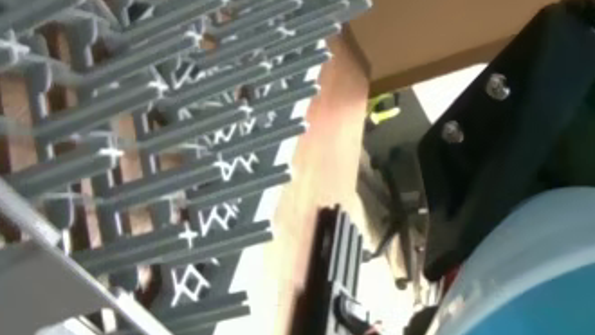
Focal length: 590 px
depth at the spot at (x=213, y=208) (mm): 440
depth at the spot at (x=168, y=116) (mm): 444
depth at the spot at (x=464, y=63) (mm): 850
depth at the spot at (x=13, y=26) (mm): 293
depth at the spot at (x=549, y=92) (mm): 135
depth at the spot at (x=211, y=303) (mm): 332
